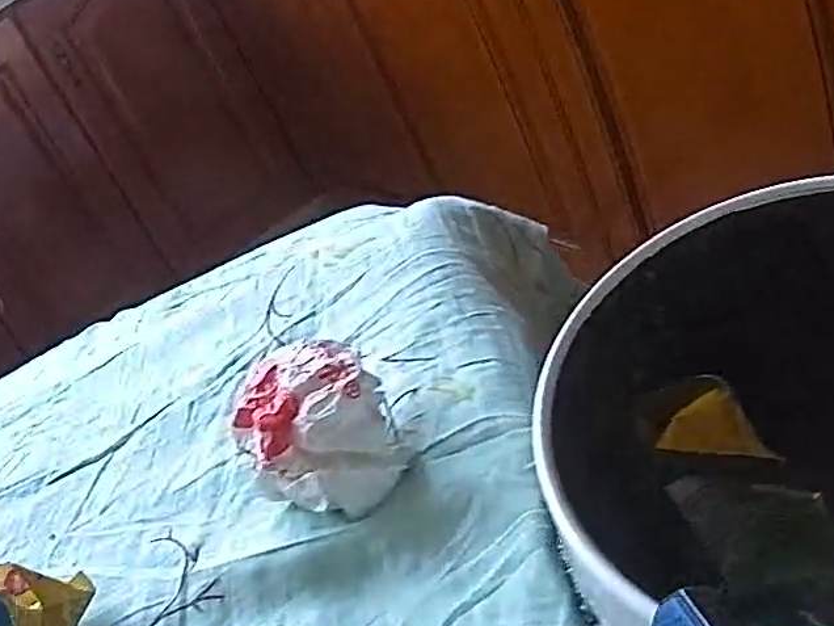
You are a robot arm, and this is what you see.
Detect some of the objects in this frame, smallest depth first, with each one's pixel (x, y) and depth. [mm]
1. crumpled yellow wrapper: [698, 420], 233 mm
2. crumpled white red wrapper: [316, 432], 264 mm

